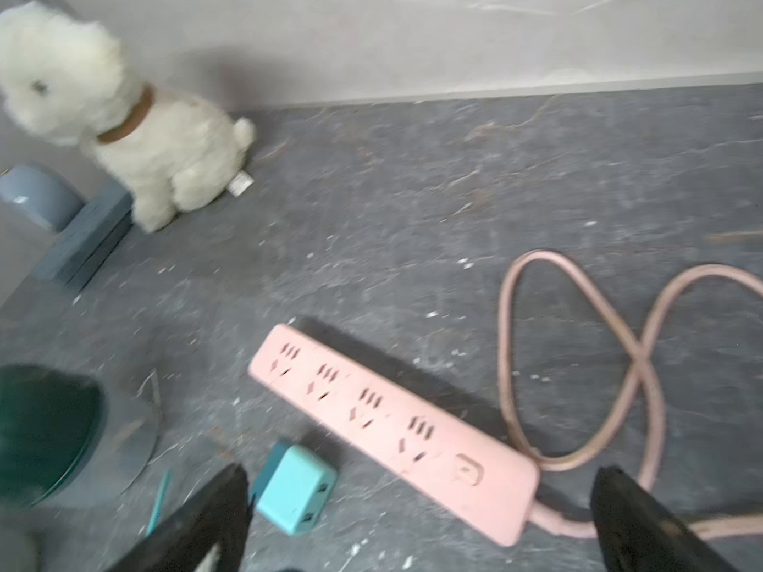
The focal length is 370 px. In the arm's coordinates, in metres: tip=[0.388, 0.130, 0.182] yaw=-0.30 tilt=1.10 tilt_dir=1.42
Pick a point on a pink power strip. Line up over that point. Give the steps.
Pink power strip: at (452, 461)
Going straight down, the gripper lands at: (498, 519)
Error right in the image ≈ -0.026 m
Error up in the image ≈ 0.029 m
Image right, in the arm's axes = (cos(yaw), sin(yaw)) = (cos(-0.30), sin(-0.30)) = (0.955, -0.296)
Image up, in the arm's axes = (-sin(yaw), cos(yaw)) = (0.296, 0.955)
Move = error right × image right + error up × image up = -0.026 × (0.955, -0.296) + 0.029 × (0.296, 0.955) = (-0.016, 0.035) m
New position = tip + move = (0.388, 0.130) + (-0.016, 0.035) = (0.372, 0.165) m
Length of the move = √((-0.016)² + 0.035²) = 0.038 m
Already lined up (within 0.02 m)? 0.038 ≥ 0.02, so no
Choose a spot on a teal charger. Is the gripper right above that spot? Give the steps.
Teal charger: at (294, 484)
Going straight down, the gripper lands at: (498, 519)
Error right in the image ≈ -0.135 m
Error up in the image ≈ 0.019 m
Image right, in the arm's axes = (cos(yaw), sin(yaw)) = (cos(-0.30), sin(-0.30)) = (0.955, -0.296)
Image up, in the arm's axes = (-sin(yaw), cos(yaw)) = (0.296, 0.955)
Move = error right × image right + error up × image up = -0.135 × (0.955, -0.296) + 0.019 × (0.296, 0.955) = (-0.123, 0.058) m
New position = tip + move = (0.388, 0.130) + (-0.123, 0.058) = (0.265, 0.188) m
Length of the move = √((-0.123)² + 0.058²) = 0.136 m
Lined up (within 0.02 m)? 0.136 ≥ 0.02, so no
